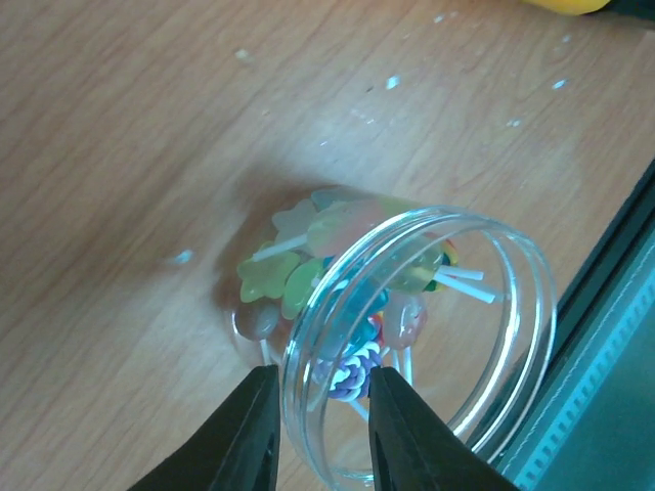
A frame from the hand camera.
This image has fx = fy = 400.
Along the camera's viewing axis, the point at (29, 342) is 4.2 inches out.
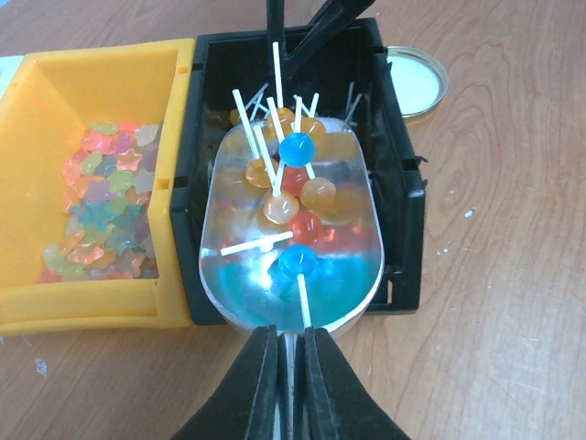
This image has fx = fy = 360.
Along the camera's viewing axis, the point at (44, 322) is 7.3 inches out.
